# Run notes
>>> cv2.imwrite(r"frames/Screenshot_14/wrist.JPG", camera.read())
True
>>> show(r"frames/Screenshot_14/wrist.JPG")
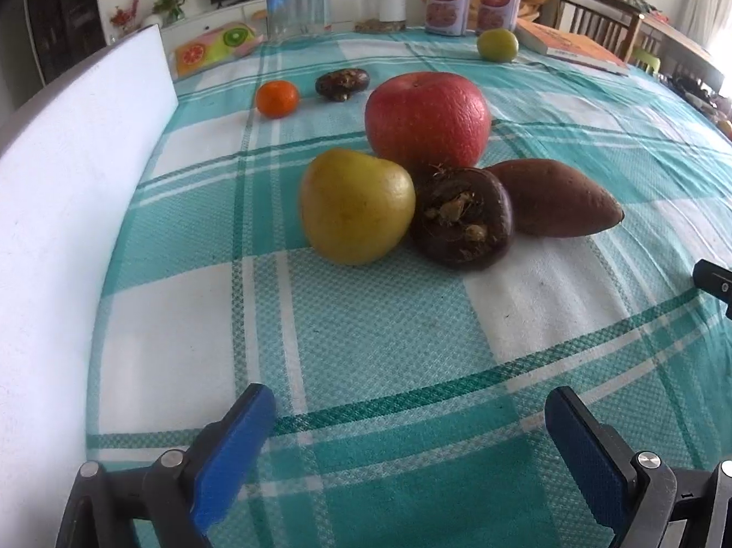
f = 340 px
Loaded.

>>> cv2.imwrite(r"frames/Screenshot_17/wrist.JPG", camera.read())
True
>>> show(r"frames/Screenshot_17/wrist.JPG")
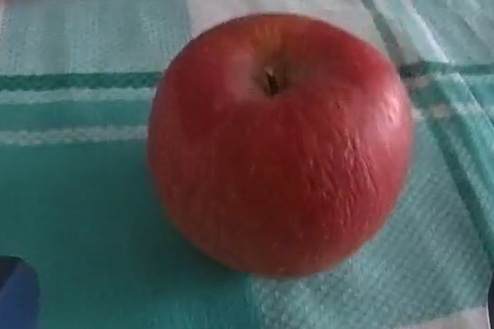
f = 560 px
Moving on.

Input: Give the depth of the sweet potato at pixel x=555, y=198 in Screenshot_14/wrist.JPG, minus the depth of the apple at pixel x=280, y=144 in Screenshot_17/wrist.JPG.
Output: 2.4 cm
